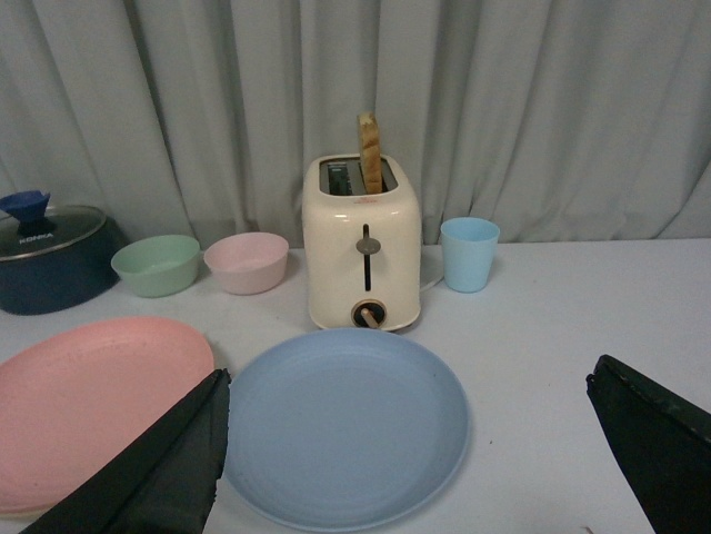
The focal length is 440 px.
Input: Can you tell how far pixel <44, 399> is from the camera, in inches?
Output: 17
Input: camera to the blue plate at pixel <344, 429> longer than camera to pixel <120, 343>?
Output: no
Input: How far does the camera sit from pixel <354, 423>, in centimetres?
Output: 41
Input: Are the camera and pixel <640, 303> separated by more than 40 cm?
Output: yes
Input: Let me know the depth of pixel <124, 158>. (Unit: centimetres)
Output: 60
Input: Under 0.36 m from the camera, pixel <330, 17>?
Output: no
